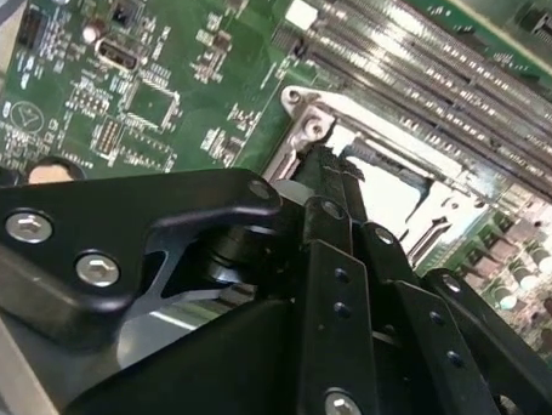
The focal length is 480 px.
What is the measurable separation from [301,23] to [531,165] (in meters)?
0.115

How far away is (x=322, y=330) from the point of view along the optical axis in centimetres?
7.6

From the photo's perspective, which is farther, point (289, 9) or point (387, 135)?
point (387, 135)

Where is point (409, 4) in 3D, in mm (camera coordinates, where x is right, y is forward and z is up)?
(45, 159, 68)

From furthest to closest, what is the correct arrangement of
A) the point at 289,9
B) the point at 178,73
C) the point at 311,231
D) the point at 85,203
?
the point at 178,73 → the point at 289,9 → the point at 311,231 → the point at 85,203

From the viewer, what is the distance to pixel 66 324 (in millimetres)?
67

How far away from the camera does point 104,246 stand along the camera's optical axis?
75mm

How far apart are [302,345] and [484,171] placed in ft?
0.512

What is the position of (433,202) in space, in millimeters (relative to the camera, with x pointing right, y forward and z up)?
(66, 199, 2)

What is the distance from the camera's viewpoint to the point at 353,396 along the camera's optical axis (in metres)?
0.066

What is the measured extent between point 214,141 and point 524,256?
0.152 m

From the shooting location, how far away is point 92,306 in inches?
2.60

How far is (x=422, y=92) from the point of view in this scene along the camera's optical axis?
0.590 feet

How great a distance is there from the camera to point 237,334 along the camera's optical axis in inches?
3.02

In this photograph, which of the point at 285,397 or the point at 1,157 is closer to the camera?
the point at 285,397

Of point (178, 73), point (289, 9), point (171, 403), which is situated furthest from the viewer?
point (178, 73)

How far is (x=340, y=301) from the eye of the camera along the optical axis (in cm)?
8.4

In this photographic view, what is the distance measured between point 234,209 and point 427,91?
0.111 m

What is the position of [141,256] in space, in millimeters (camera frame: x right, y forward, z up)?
(-21, 77, -8)

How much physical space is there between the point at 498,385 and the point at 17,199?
96 mm

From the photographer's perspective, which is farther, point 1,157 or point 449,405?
point 1,157

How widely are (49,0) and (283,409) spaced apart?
162 millimetres

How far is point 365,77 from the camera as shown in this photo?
0.582ft
